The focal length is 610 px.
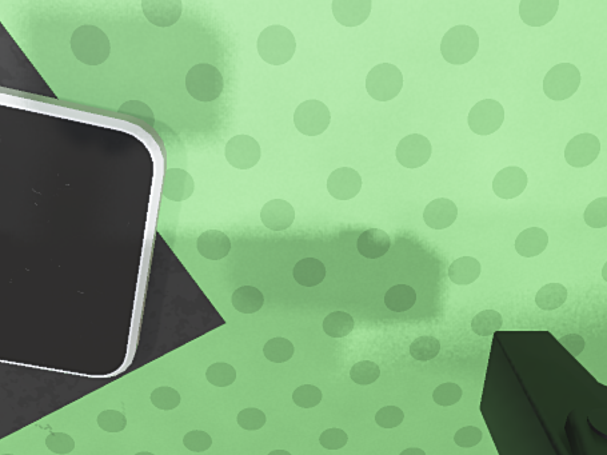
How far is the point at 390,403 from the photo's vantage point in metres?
0.180

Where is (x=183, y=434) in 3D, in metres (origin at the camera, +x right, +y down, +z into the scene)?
(-0.036, 0.062, 0.181)

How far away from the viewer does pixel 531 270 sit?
16.3cm

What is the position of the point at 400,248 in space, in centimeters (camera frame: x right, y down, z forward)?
(2.5, 0.6, 15.9)

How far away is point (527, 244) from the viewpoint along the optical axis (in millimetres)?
160

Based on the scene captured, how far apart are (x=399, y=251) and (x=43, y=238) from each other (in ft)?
0.290

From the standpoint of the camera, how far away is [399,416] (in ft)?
0.597

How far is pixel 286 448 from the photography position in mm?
185

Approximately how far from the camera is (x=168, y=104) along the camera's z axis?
0.461 ft

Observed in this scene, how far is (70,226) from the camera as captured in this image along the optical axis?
14.3 cm

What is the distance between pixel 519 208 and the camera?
15.5 cm

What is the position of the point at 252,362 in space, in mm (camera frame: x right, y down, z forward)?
(-14, 38, 171)

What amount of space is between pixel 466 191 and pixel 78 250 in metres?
0.096

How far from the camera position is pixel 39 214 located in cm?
14.1
